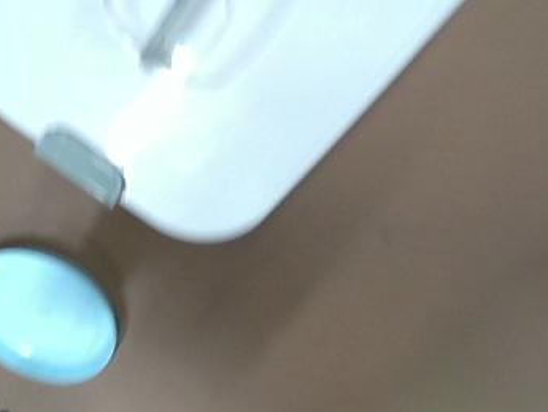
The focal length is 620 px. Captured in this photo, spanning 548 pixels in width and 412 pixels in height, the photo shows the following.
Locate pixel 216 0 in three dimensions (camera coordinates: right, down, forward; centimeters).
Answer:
(-3.3, -11.7, 35.5)

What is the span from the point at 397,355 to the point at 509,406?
0.141 m

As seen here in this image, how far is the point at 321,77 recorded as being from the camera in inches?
14.54

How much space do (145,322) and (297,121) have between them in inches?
15.30

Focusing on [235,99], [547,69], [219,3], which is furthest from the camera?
[547,69]

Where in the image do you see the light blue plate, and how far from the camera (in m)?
(37, 312), 0.700 m

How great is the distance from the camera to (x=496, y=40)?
49.5cm

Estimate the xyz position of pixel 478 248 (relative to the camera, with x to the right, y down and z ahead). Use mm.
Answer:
(194, 41, 585)

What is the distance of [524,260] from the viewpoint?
58.3cm

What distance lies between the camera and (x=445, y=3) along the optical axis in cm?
34.3

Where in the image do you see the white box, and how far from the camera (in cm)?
(245,23), 35.9 cm

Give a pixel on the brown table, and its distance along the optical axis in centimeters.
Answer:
[517, 245], 57.7 centimeters

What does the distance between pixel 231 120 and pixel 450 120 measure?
22.7 centimetres

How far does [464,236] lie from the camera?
22.85 inches

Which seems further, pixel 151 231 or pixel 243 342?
pixel 243 342

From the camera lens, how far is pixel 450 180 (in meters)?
0.556

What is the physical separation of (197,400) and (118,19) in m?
0.507

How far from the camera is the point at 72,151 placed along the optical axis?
16.30 inches

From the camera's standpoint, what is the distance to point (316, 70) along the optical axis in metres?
0.368

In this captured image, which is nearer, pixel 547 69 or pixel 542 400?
pixel 547 69
